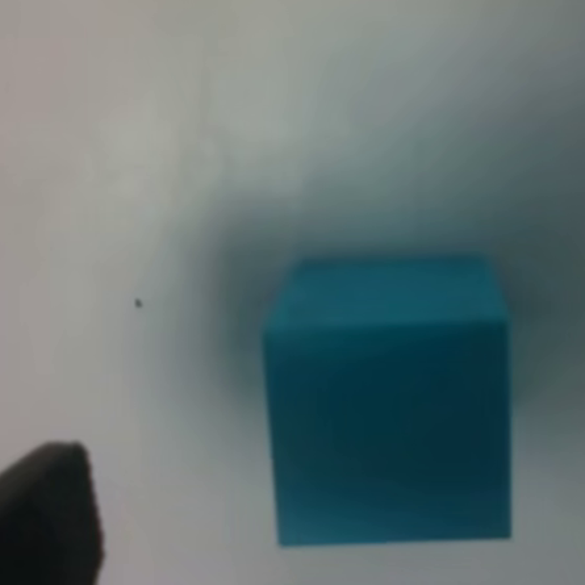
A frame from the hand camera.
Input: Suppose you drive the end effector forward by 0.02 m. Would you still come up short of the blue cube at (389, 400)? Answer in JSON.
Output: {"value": false}
